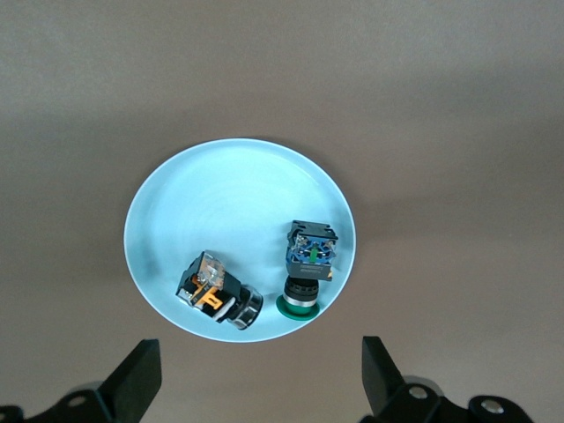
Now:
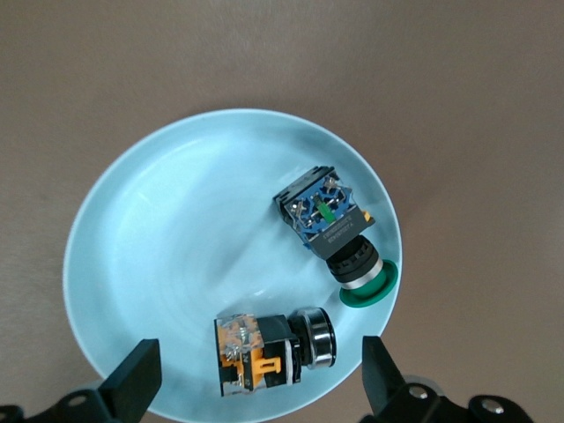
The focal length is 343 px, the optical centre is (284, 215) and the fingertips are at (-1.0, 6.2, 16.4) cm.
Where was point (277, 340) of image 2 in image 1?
[229, 292]
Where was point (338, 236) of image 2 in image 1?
[308, 272]
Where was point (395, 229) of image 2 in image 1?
[336, 292]
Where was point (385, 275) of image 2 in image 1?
[309, 310]
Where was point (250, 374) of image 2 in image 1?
[200, 297]
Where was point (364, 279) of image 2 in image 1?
[297, 303]
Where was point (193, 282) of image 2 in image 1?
[211, 223]
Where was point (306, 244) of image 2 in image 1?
[287, 259]
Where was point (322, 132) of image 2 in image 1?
[348, 215]
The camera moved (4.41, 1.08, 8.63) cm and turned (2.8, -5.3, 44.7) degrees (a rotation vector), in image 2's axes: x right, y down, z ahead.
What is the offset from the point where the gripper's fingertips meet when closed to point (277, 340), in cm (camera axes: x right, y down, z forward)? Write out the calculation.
Match in image 1: (229, 292)
Lens distortion: small
Without the rotation = (229, 292) rotated by (-2.8, 5.3, -44.7) degrees = (334, 313)
Parallax in x = 334 - 277 = 57 px
Pixels from centre = 334 - 284 = 50 px
Depth = (focal length * move right - pixels from centre * move ahead) / parallax = (343 * 4.41 - 50 * 8.63) / 57 = (1512.63 - 431.5) / 57 = 1081.13 / 57 = 19.0 cm
Right of the camera = (x - centre x) * depth / focal length = (277 - 284) * 19.0 / 343 = -0.4 cm
Down from the camera = (y - centre y) * depth / focal length = (340 - 215) * 19.0 / 343 = 6.9 cm
From the fingertips = (right, down, depth) - fingertips = (-0.4, 6.9, 19.0) - (-1.0, 6.2, 16.4) = (0.6, 0.7, 2.6) cm
If I closed now, would that point be between the fingertips? no
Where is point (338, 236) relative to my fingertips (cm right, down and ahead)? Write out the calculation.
Match in image 1: (308, 272)
Lens distortion: small
Without the rotation = (308, 272) rotated by (-2.8, 5.3, -44.7) degrees = (378, 243)
Parallax in x = 378 - 338 = 40 px
Pixels from centre = 378 - 284 = 94 px
Depth = (focal length * move right - pixels from centre * move ahead) / parallax = (343 * 4.41 - 94 * 8.63) / 40 = (1512.63 - 811.22) / 40 = 701.41 / 40 = 17.5 cm
Right of the camera = (x - centre x) * depth / focal length = (338 - 284) * 17.5 / 343 = 2.8 cm
Down from the camera = (y - centre y) * depth / focal length = (236 - 215) * 17.5 / 343 = 1.1 cm
From the fingertips = (right, down, depth) - fingertips = (2.8, 1.1, 17.5) - (-1.0, 6.2, 16.4) = (3.8, -5.1, 1.1) cm
If I closed now, would that point be between the fingertips? no
